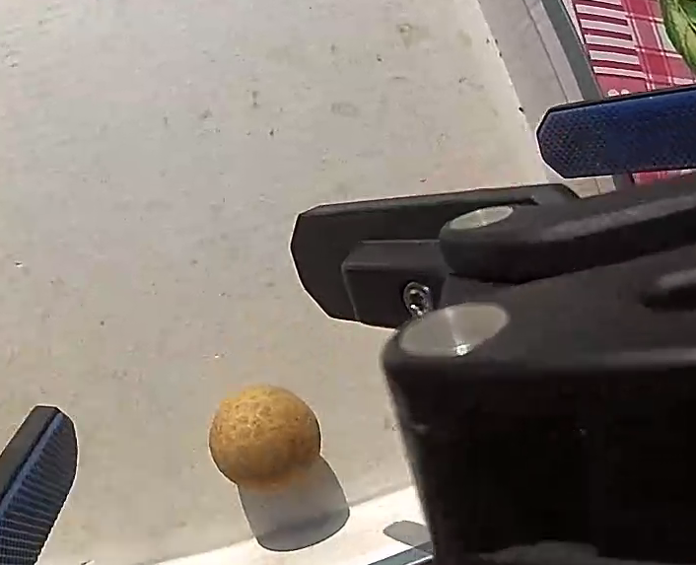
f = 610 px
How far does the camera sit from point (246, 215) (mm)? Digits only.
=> 156
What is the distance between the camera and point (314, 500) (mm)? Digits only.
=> 154
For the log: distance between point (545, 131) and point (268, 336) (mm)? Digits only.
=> 88
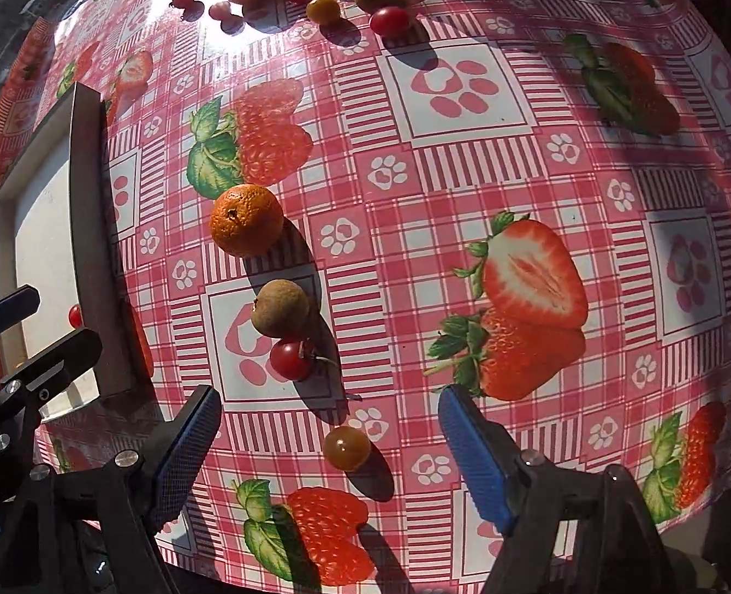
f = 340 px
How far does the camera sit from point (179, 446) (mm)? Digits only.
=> 72
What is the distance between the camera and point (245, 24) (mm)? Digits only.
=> 182
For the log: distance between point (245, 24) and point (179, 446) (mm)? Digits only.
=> 276
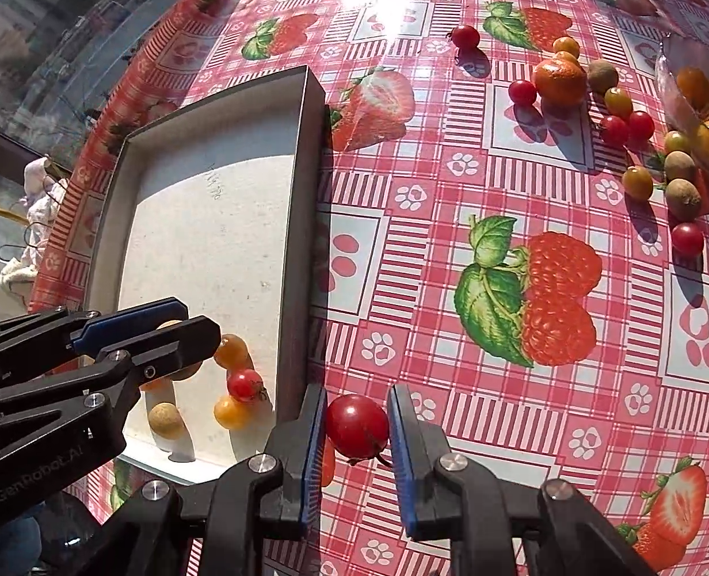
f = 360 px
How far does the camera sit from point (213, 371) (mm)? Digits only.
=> 225
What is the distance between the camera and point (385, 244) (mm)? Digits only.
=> 213
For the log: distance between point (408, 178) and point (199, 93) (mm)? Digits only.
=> 270
